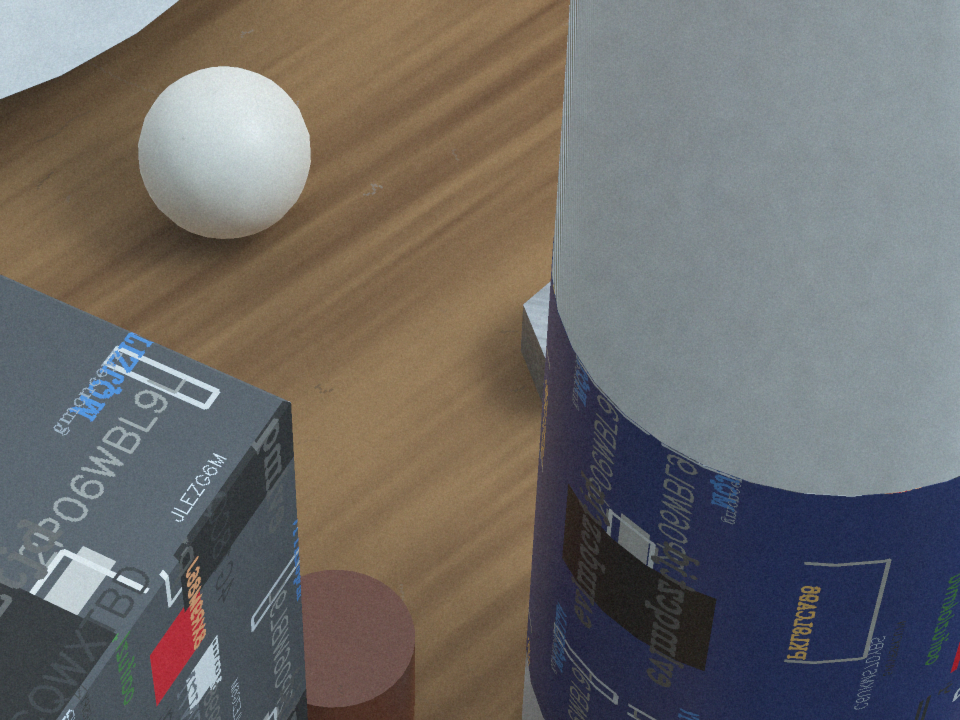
Q1. Please report the distance between the lens and the ball at 224,152.
A1. approximately 626 millimeters

Q2. Please report the distance between the lens and point 533,80.
A2. approximately 689 millimeters

Q3. Please report the distance between the lens and point 754,87.
A3. approximately 366 millimeters

Q4. Please report the distance between the lens and point 897,582.
A4. approximately 448 millimeters

